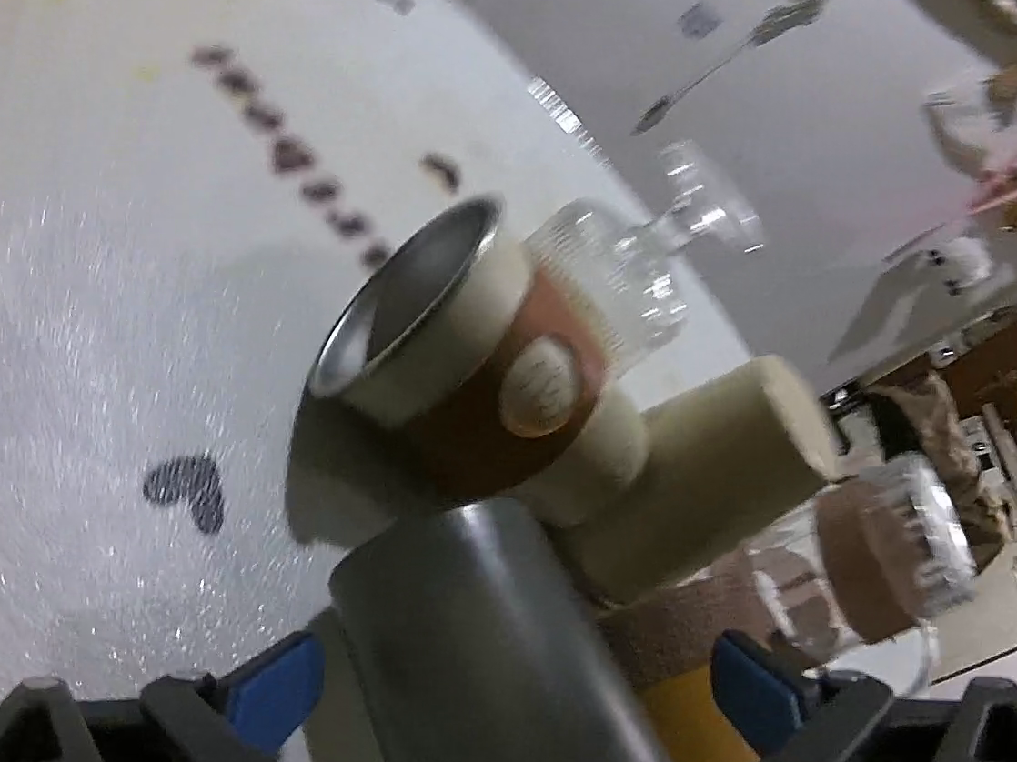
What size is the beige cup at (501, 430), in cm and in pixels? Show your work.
Actual span ≈ 11.0 cm
Opposite edges: (383, 267), (570, 526)
Span in pixels = √((570 − 383)² + (526 − 267)²) = 319 px
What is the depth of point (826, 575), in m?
0.252
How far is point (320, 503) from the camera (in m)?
0.204
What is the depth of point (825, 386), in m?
1.123
